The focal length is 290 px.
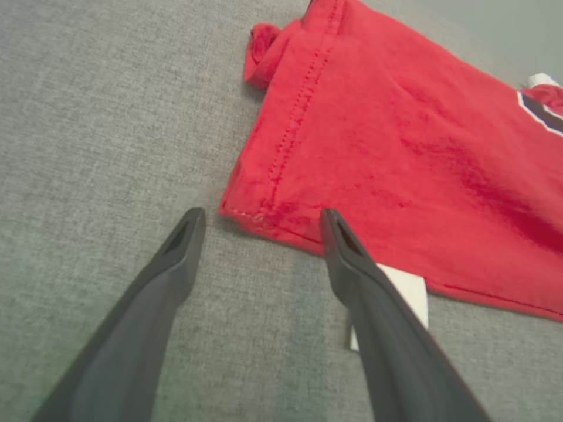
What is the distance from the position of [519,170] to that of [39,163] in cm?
20.4

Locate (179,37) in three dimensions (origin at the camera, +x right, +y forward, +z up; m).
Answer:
(-0.048, 0.127, 0.082)

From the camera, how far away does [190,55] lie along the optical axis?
125mm

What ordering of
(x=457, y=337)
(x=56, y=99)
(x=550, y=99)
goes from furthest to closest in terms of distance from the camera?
(x=550, y=99)
(x=457, y=337)
(x=56, y=99)

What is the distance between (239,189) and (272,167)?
1.6 cm

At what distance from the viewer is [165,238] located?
0.091 meters

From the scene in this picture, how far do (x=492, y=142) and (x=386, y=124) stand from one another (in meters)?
0.059

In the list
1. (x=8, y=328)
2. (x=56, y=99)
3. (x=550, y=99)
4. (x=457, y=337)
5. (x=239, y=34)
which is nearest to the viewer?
(x=8, y=328)

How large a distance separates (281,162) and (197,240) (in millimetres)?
44

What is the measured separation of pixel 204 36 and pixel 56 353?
141 millimetres

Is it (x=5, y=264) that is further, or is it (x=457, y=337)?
(x=457, y=337)

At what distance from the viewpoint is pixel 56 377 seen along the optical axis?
0.068m

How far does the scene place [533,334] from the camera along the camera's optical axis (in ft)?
0.454

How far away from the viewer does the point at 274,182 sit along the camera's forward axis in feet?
0.351

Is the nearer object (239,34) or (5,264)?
(5,264)

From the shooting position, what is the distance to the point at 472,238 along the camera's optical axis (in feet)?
0.450

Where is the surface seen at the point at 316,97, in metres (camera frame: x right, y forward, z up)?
(0.015, 0.122, 0.048)

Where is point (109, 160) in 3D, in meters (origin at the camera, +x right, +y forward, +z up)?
(-0.058, 0.092, 0.017)

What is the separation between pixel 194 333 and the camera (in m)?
0.085

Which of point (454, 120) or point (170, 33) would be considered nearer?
point (170, 33)

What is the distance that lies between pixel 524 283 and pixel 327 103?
4.83 inches

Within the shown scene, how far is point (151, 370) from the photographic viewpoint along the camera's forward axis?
63 mm

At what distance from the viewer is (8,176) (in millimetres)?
78
